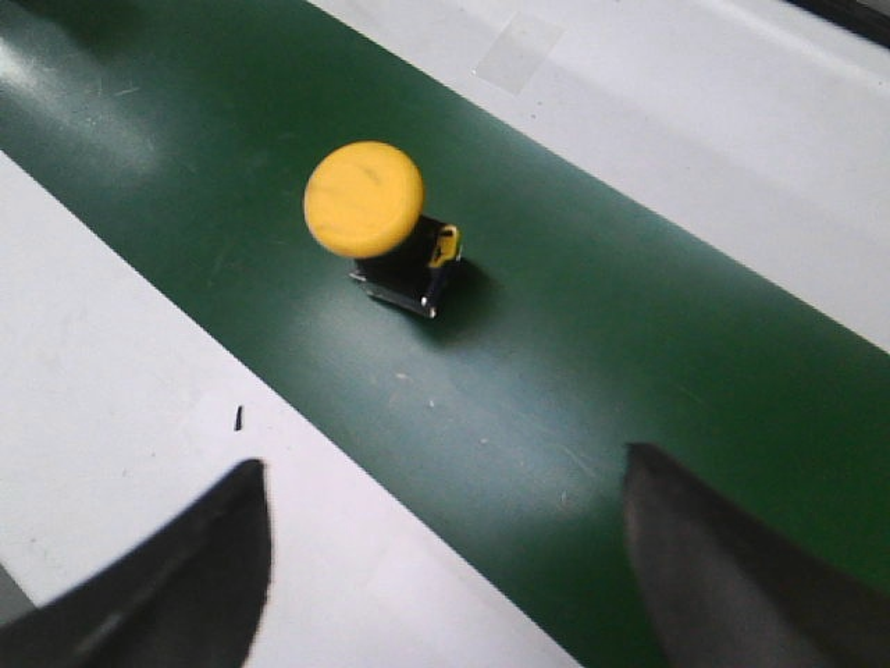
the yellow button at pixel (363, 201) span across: 4 cm
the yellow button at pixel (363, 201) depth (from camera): 19 cm
